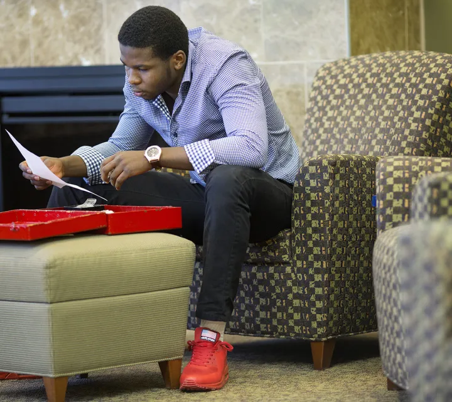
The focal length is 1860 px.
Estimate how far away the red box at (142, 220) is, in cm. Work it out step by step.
Endpoints: (106, 220), (181, 220)
Actual span ≈ 20.1 cm
Span in pixels = 181 - 106 = 75 px
Depth = focal length · actual span / span in pixels = 1860 · 20.1 / 75 = 498.5 cm
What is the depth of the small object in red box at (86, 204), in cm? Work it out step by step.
Endpoints: (64, 208), (107, 200)
Actual span ≈ 11.9 cm
Span in pixels = √((107 - 64)² + (208 - 200)²) = 44 px
Depth = focal length · actual span / span in pixels = 1860 · 11.9 / 44 = 503.0 cm
